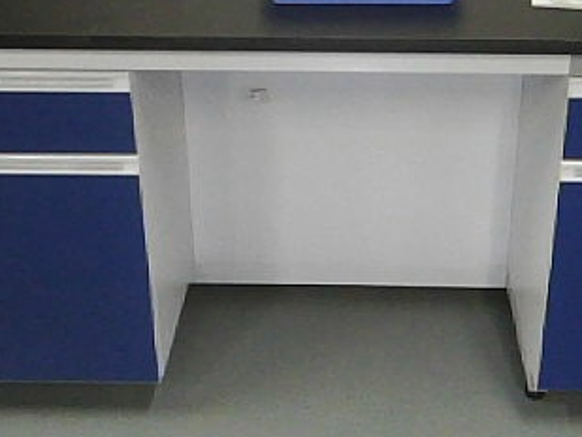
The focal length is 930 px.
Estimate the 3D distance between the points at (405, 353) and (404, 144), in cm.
42.1
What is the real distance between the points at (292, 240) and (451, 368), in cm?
41.3
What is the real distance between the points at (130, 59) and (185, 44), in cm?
9.4
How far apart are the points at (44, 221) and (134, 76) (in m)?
0.329
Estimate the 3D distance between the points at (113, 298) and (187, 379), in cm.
29.5
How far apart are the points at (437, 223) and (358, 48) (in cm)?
64.8
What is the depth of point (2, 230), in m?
1.560
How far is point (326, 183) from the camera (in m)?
1.882
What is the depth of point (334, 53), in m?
1.387
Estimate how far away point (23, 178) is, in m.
1.507
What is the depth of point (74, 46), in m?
1.381
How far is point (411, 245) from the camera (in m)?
1.934
